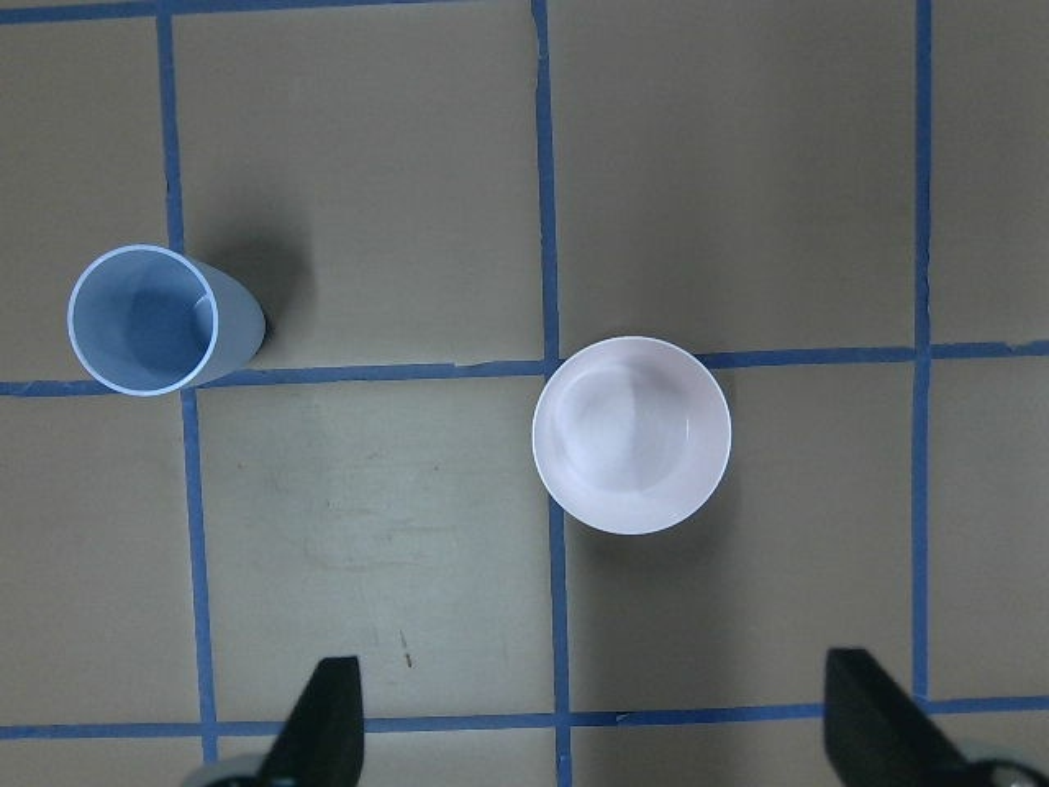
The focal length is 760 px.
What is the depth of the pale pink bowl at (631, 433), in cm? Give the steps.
Real span ≈ 12.1 cm
Opposite edges: (531, 436), (731, 436)
Span in the image = 731 - 531 = 200 px
Distance = focal length × real span / span in the image = 760 × 12.1 / 200 = 46.0 cm
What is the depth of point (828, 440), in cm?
49.7
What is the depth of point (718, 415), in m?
0.459
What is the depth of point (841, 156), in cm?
48.4
